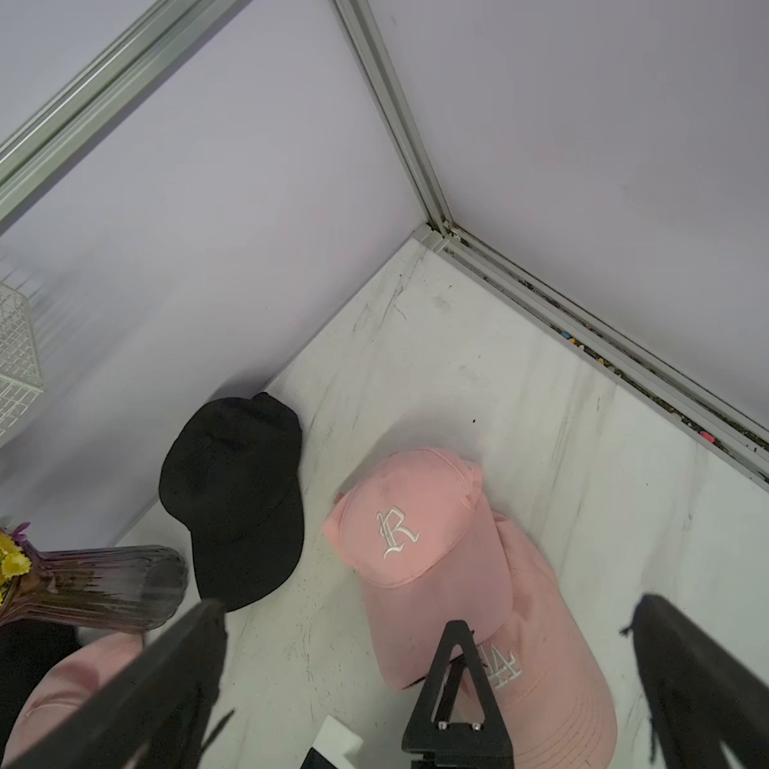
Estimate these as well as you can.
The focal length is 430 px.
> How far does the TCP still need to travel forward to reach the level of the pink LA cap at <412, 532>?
Around 26.2 centimetres
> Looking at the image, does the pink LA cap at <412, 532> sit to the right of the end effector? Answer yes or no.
No
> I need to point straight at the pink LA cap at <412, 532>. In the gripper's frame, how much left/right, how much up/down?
Left 1.4 centimetres / down 23.8 centimetres
